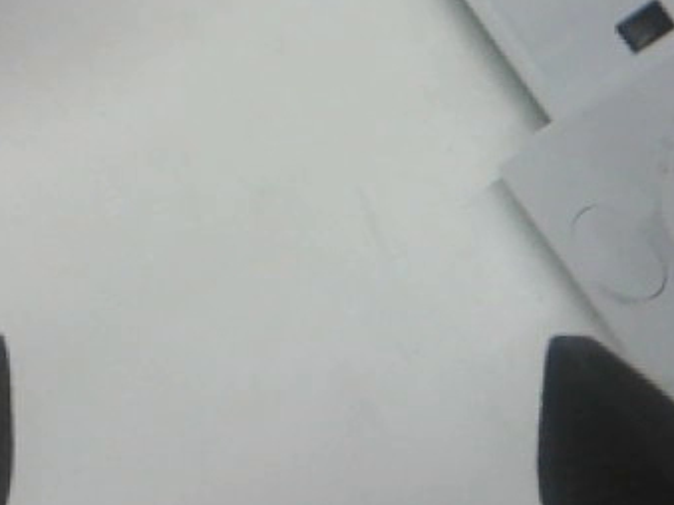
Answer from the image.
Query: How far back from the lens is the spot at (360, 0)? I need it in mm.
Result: 392
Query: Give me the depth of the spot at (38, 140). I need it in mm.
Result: 333
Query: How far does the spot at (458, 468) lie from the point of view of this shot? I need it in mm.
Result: 354
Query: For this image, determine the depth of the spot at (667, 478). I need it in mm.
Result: 93
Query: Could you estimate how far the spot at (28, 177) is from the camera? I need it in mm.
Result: 328
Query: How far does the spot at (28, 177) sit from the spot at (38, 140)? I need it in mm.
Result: 14
